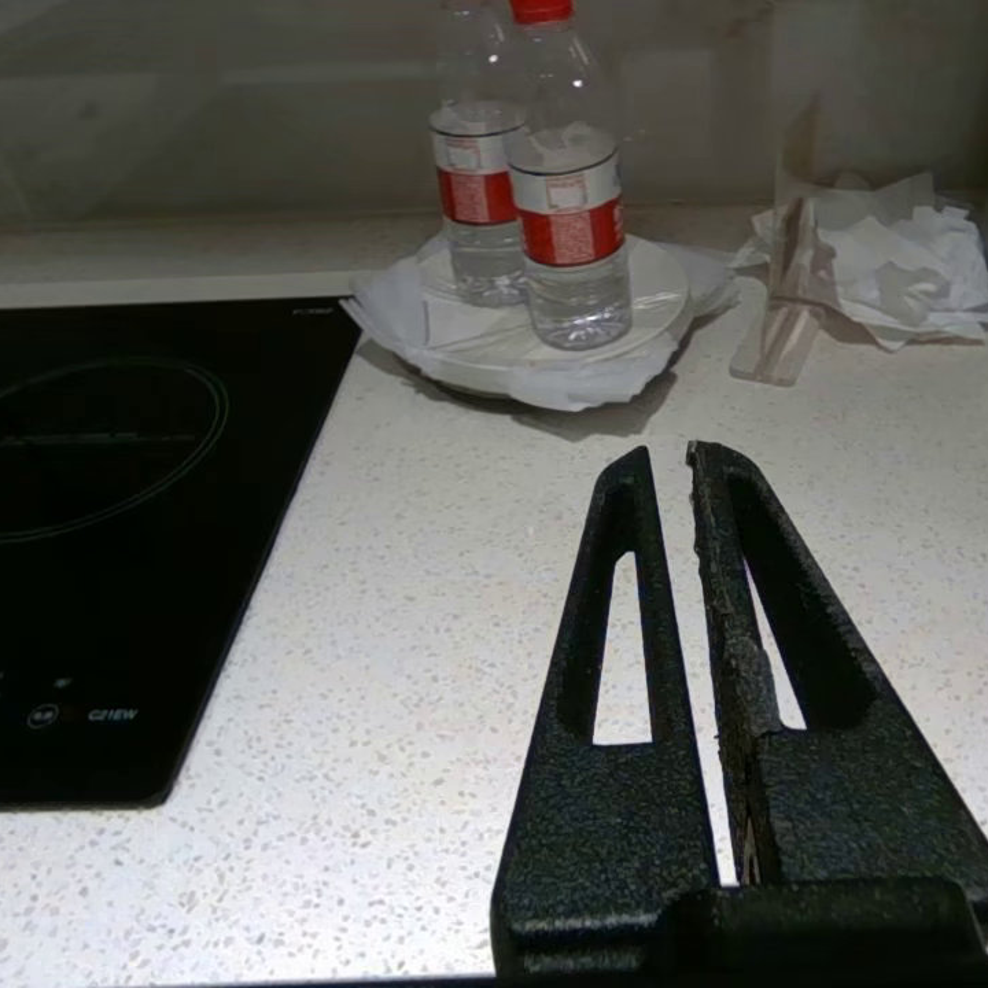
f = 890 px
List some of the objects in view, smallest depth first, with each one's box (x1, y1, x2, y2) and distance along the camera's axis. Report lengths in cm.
- plastic water bottle: [508, 0, 633, 350], 48.9 cm
- plastic water bottle: [431, 0, 527, 307], 54.1 cm
- white plate: [420, 237, 690, 394], 57.5 cm

